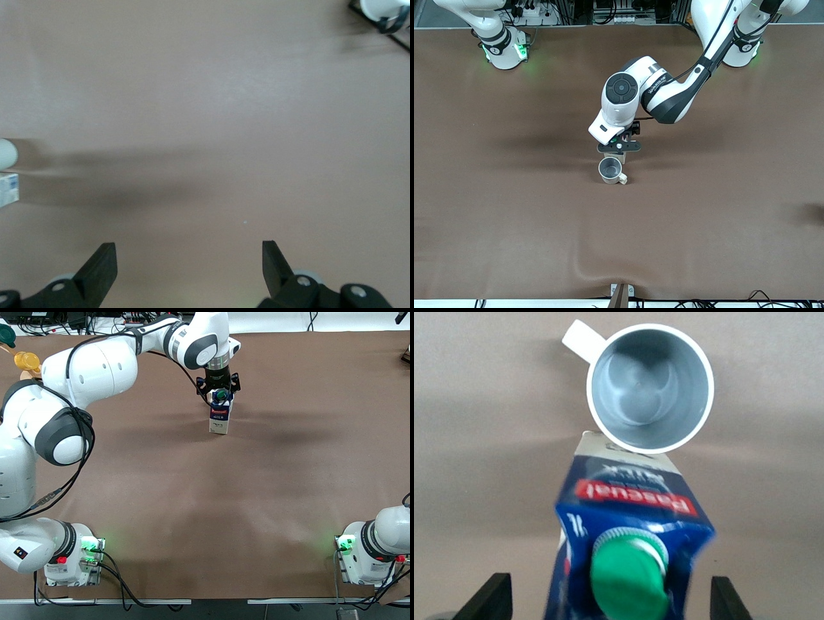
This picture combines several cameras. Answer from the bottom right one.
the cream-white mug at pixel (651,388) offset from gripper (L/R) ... 26mm right.
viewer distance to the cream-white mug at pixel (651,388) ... 307mm.
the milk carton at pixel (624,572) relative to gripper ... 7mm right, then 25mm up, then 33mm back.
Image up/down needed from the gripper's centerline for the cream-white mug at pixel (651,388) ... Up.
